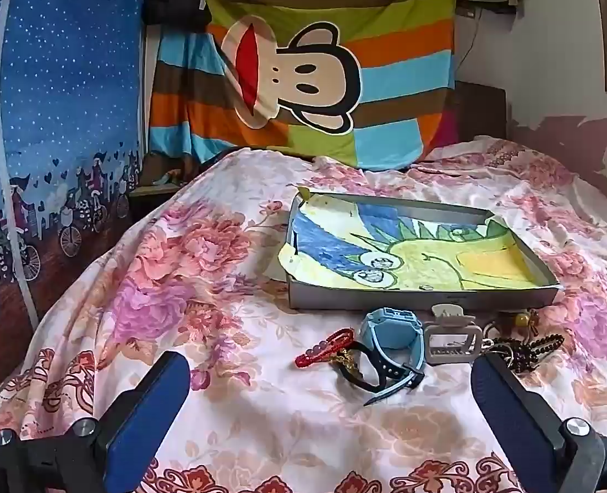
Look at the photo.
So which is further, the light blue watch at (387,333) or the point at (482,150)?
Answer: point at (482,150)
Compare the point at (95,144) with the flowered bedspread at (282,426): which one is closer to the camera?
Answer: flowered bedspread at (282,426)
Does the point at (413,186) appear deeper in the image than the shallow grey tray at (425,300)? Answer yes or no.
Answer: yes
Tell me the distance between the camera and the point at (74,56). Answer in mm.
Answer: 708
